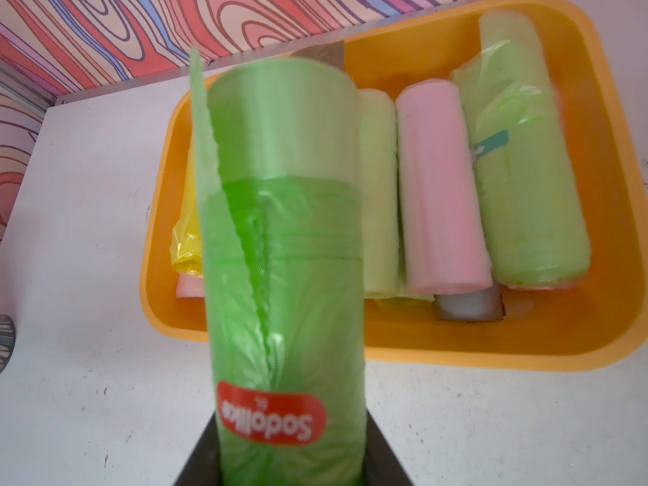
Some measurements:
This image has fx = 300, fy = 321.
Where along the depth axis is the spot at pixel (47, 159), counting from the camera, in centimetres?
Looks like 46.3 centimetres.

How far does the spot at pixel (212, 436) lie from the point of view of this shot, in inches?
It's 2.9 inches away.

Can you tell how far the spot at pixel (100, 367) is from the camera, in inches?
13.1 inches, roughly.

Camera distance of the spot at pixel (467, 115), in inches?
Estimated at 8.6 inches.

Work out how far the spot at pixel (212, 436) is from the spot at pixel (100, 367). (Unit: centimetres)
~36.6 centimetres

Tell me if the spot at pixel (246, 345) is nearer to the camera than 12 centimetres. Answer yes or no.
yes

